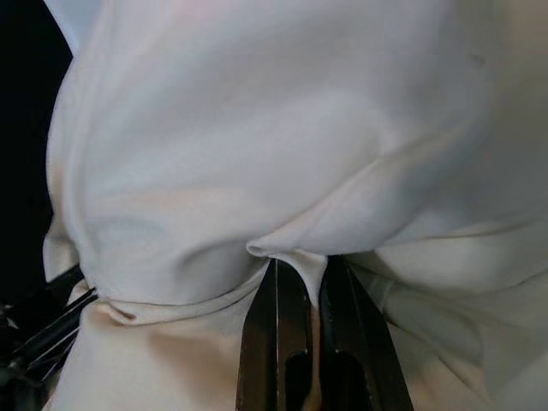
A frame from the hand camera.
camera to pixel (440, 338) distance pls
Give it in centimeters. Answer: 9.3 cm
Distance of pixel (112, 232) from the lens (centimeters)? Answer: 9.9 cm
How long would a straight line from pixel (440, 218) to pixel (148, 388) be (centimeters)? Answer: 8.3 cm
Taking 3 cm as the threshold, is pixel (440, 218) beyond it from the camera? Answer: yes
